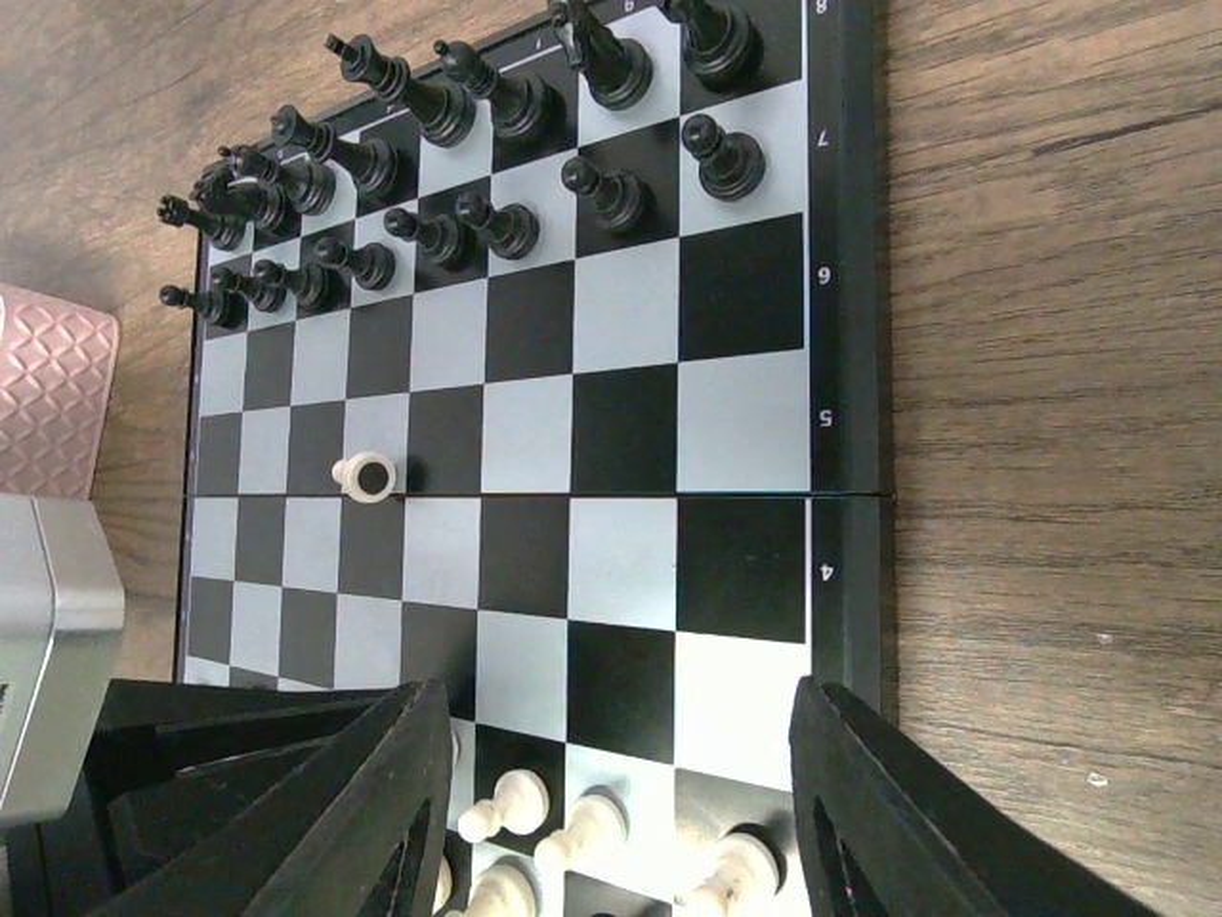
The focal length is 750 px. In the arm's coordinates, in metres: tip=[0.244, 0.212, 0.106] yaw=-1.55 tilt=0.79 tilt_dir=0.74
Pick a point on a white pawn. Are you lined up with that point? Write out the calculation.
White pawn: pixel (520, 803)
Going straight down, the gripper lands at: (821, 659)
Offset right in the image ≈ -0.076 m
Offset up in the image ≈ -0.041 m
Image right, in the arm's axes = (cos(yaw), sin(yaw)) = (cos(-1.55), sin(-1.55)) = (0.021, -1.000)
Image up, in the arm's axes = (-sin(yaw), cos(yaw)) = (1.000, 0.021)
Move = offset right × image right + offset up × image up = -0.076 × (0.021, -1.000) + (-0.041) × (1.000, 0.021) = (-0.043, 0.075) m
Goal = tip + move = (0.244, 0.212) + (-0.043, 0.075) = (0.201, 0.287) m
Length of the move = √((-0.043)² + 0.075²) = 0.086 m
Lined up (within 0.02 m)? 0.086 ≥ 0.02, so no
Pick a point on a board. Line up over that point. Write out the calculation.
Board: pixel (631, 535)
Going straight down, the gripper lands at: (821, 659)
Offset right in the image ≈ -0.047 m
Offset up in the image ≈ 0.027 m
Image right, in the arm's axes = (cos(yaw), sin(yaw)) = (cos(-1.55), sin(-1.55)) = (0.021, -1.000)
Image up, in the arm's axes = (-sin(yaw), cos(yaw)) = (1.000, 0.021)
Move = offset right × image right + offset up × image up = -0.047 × (0.021, -1.000) + 0.027 × (1.000, 0.021) = (0.026, 0.048) m
Goal = tip + move = (0.244, 0.212) + (0.026, 0.048) = (0.270, 0.260) m
Length of the move = √(0.026² + 0.048²) = 0.055 m
Lined up already (within 0.02 m)? 0.055 ≥ 0.02, so no
